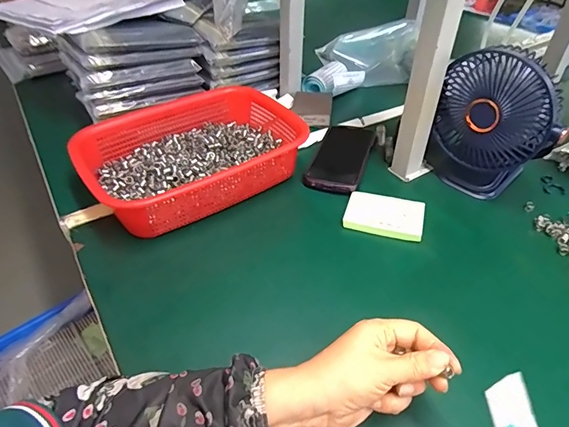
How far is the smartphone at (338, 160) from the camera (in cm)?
61.8
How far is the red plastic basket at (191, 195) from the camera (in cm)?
55.6
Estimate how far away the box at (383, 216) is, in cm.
51.7
